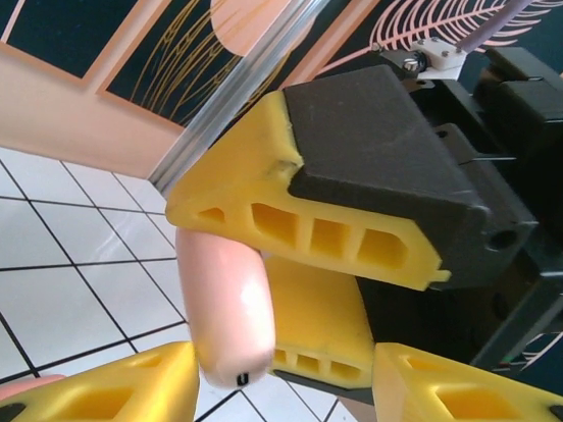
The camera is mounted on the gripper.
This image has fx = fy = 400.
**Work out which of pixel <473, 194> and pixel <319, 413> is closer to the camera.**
Pixel <473, 194>.

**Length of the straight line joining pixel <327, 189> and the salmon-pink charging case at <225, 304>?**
1.4 in.

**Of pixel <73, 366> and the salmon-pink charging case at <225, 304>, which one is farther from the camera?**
Pixel <73, 366>.

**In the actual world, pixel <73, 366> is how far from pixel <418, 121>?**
13.2 in.

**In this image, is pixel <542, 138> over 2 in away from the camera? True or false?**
True.

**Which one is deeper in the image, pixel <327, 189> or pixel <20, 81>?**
Pixel <20, 81>.

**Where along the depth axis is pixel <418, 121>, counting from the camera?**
3.5 in.

